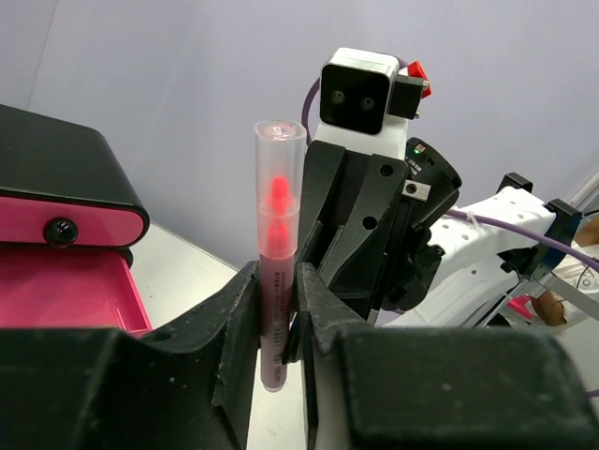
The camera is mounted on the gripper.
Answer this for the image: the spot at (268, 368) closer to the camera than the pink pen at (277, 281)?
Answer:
No
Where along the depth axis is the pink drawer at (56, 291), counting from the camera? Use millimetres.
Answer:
400 millimetres
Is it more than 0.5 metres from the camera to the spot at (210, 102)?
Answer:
Yes
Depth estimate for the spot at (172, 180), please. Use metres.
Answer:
0.770 metres
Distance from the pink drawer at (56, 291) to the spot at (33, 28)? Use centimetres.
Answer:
54.2 centimetres
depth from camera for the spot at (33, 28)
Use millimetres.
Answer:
657 millimetres
